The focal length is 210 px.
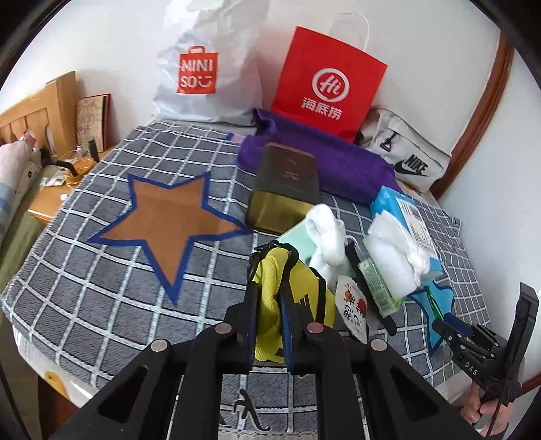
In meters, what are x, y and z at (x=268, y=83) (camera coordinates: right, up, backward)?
(0.003, 0.408, -0.449)

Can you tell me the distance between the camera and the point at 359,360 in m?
0.061

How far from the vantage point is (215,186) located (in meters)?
0.283

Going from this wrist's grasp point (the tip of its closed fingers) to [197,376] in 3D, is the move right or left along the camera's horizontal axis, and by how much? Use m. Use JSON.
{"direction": "left", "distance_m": 0.021}

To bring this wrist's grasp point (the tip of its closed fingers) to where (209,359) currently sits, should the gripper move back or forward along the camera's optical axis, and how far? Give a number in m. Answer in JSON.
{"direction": "back", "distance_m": 0.073}

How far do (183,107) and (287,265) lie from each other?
1.394 feet

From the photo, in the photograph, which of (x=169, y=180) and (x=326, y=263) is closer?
(x=326, y=263)

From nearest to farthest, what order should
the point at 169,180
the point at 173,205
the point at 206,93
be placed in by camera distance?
1. the point at 173,205
2. the point at 169,180
3. the point at 206,93

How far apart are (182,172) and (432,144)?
662mm

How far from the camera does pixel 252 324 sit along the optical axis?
0.079 meters

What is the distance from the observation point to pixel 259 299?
104 mm

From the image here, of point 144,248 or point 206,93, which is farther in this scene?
point 206,93

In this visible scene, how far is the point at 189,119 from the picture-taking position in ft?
1.276

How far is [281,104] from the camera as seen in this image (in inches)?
16.73

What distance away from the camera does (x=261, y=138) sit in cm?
33.0

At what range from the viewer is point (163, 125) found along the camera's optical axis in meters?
0.354

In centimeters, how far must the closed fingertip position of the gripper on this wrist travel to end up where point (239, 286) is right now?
7.8

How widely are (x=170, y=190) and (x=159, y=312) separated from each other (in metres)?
0.163

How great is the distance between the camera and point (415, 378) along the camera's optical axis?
0.043m

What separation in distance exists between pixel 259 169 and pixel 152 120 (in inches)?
13.72

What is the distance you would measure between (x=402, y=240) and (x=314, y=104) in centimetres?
38.1

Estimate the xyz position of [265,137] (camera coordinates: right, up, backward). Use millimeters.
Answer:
(-3, 176, -345)

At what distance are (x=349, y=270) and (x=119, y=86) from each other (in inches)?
31.69

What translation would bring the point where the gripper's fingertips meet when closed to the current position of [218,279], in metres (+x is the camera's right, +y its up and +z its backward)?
(-0.048, -0.009, -0.070)

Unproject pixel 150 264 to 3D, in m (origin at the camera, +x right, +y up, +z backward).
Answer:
(-0.120, -0.030, -0.189)

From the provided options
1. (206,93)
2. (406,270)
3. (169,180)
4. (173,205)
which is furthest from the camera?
(206,93)
